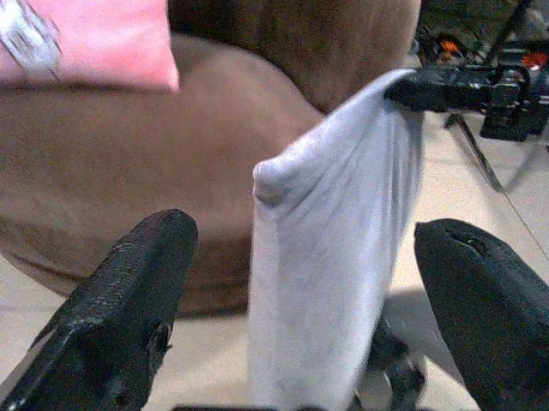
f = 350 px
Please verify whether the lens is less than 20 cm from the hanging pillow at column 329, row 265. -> no
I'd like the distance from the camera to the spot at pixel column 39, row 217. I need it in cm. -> About 43 cm.
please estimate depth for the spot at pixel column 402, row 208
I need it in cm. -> Around 34 cm.
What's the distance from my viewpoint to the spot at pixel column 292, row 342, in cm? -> I'd say 36 cm.
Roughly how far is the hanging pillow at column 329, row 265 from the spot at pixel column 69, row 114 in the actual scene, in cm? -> Just about 41 cm.
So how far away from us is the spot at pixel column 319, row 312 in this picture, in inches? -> Looks like 13 in.
